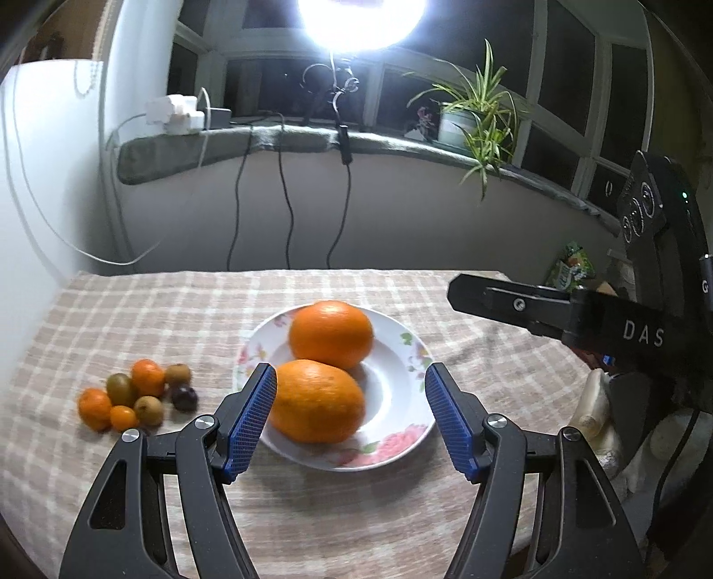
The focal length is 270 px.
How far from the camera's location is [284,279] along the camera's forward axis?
14.89 inches

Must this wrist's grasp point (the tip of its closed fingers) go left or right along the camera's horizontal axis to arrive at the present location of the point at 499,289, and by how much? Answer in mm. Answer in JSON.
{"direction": "right", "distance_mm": 64}

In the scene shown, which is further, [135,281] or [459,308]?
[135,281]

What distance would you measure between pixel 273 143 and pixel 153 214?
27.6 centimetres

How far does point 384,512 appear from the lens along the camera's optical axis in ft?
0.506

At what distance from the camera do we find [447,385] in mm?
97

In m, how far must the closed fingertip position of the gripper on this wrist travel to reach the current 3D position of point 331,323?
0.098

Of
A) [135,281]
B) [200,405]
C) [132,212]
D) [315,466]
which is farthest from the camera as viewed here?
[132,212]

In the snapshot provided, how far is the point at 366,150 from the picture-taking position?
0.433 m

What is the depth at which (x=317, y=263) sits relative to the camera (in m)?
0.547

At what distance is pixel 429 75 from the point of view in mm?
905

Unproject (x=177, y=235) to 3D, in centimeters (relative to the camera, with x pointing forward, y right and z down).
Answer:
(45.4, -34.2, -11.9)

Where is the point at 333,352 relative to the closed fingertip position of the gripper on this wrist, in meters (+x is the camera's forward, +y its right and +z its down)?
(0.093, -0.014, 0.012)

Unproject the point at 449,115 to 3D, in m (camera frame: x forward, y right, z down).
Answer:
(0.484, 0.217, -0.399)

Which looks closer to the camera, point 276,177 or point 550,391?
point 550,391

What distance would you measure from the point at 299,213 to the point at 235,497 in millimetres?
447

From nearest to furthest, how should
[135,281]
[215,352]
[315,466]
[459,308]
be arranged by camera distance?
1. [459,308]
2. [315,466]
3. [215,352]
4. [135,281]

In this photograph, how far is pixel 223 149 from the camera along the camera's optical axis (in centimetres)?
38.2

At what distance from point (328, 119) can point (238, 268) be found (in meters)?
0.343

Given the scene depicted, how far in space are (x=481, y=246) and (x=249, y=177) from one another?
0.528m

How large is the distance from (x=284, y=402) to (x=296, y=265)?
408mm

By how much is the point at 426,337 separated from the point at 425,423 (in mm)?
139

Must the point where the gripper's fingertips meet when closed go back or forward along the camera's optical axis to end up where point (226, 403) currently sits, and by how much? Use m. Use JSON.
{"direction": "back", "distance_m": 0.046}

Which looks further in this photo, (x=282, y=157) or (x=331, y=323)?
(x=282, y=157)

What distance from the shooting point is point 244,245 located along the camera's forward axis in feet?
1.620

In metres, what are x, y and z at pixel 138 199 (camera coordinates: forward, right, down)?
(0.392, -0.415, -0.188)

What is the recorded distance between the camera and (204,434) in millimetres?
67
